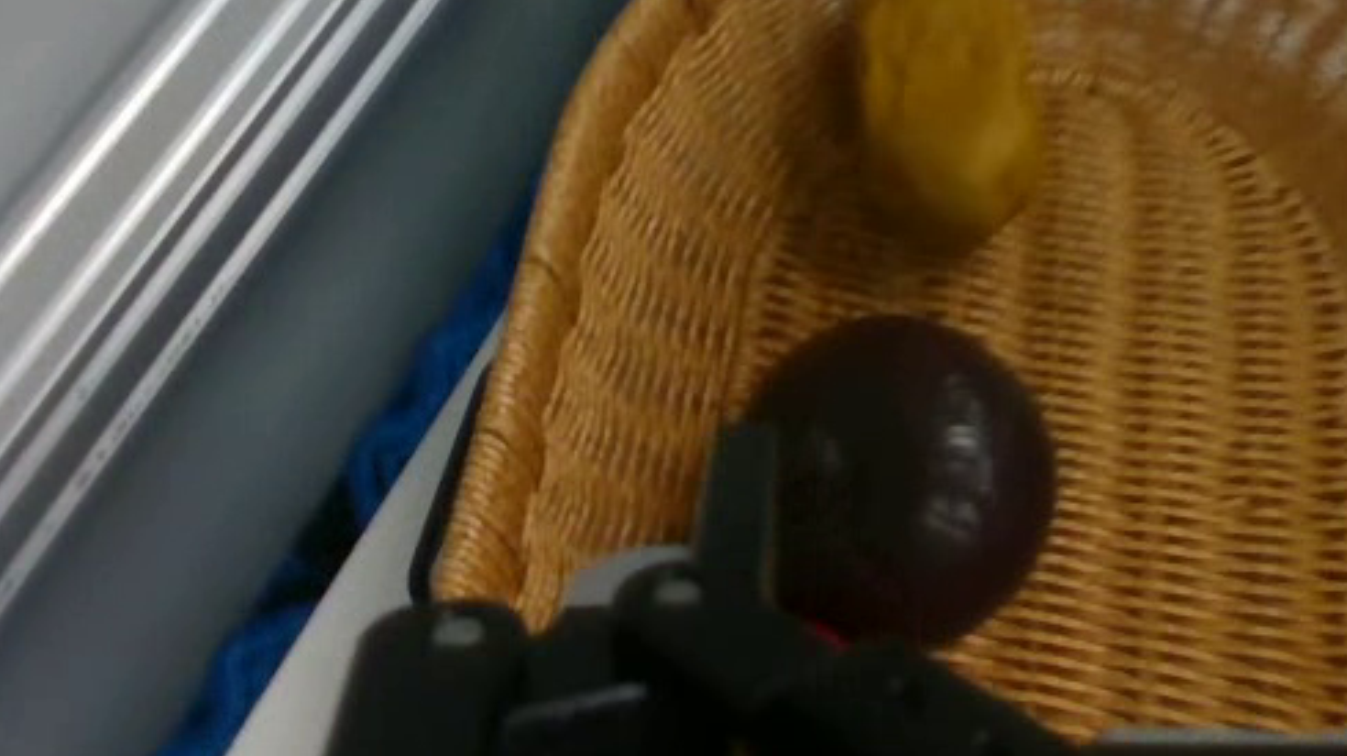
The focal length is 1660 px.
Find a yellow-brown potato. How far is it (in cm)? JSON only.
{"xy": [944, 42], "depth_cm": 45.3}
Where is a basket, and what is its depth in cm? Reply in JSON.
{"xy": [1296, 284], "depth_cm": 47.3}
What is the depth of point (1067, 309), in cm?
47.4
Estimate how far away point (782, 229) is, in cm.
49.0
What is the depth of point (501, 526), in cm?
37.6
